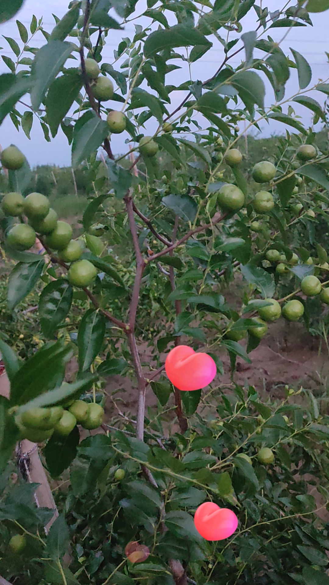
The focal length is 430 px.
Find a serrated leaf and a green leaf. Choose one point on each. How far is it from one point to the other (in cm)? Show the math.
Serrated leaf: at (47, 68), depth ≈ 36.3 cm
Green leaf: at (60, 394), depth ≈ 32.8 cm
Offset in the image plane ≈ 26.8 cm
Depth offset = 36.3 − 32.8 = 3.5 cm
Distance = √(offset in the image plane² + depth offset²) = √(26.8² + 3.5²) = 27.0 cm
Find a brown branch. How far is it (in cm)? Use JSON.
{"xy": [186, 238], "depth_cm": 57.6}
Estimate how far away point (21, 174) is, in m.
0.444
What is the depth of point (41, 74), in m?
0.361
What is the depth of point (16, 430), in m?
0.327
